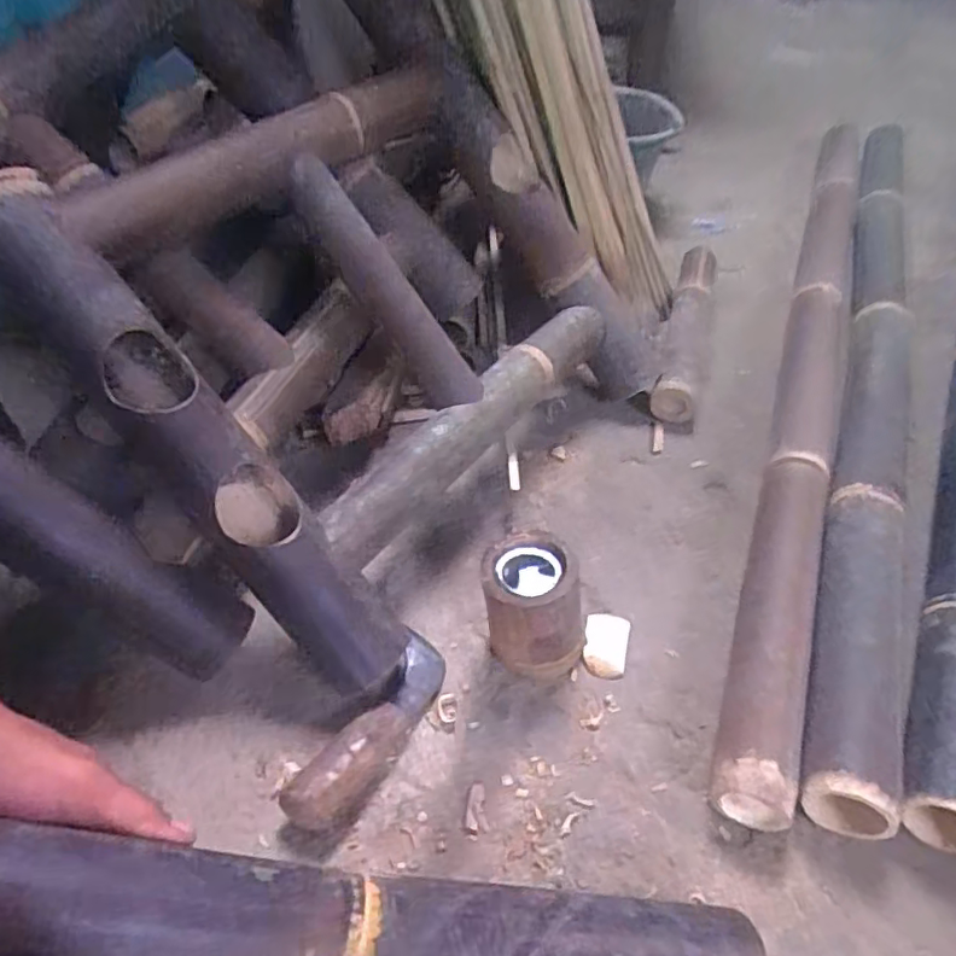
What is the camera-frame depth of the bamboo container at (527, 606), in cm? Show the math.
Edges: (525, 532), (543, 680)
Actual span across the line of sight ≈ 13.8 cm
Apparent span = √((543 − 525)² + (680 − 532)²) = 149 px
Focal length ≈ 700 px
Distance = focal length × actual span / apparent span = 700 × 13.8 / 149 = 64.8 cm
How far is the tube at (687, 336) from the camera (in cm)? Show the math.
Edges: (704, 246), (670, 425)
Actual span across the line of sight ≈ 26.8 cm
Apparent span = √((704 − 670)² + (425 − 246)²) = 182 px
Distance = focal length × actual span / apparent span = 700 × 26.8 / 182 = 103.1 cm
